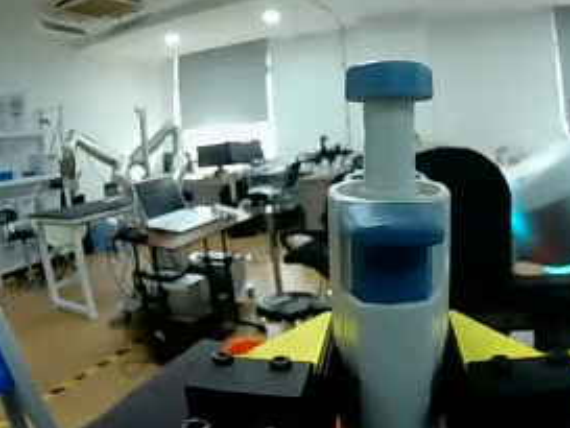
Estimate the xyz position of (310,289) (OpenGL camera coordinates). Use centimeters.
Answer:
(17.7, -57.2, -334.7)

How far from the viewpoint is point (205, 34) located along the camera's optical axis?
5.17m

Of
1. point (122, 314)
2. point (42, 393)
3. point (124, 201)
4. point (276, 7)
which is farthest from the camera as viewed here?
point (276, 7)

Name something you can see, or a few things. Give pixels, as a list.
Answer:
- pipette (393, 422)

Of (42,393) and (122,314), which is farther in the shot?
(122,314)

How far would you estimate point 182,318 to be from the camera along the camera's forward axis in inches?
108.82

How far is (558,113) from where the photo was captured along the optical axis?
169.72 inches

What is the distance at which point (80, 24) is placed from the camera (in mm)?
4261

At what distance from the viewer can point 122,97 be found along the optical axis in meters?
5.75

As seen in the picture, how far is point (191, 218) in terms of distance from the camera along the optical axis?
244.0cm

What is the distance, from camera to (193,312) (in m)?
2.75

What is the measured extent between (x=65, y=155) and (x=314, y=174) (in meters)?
2.45

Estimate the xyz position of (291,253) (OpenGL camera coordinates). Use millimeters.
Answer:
(34, -235, -2625)

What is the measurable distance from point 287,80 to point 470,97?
239.0cm

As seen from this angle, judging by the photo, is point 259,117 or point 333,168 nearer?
point 333,168

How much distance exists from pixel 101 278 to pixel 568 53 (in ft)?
18.39

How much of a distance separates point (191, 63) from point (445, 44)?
144.70 inches

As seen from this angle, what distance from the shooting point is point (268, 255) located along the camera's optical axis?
428.6cm
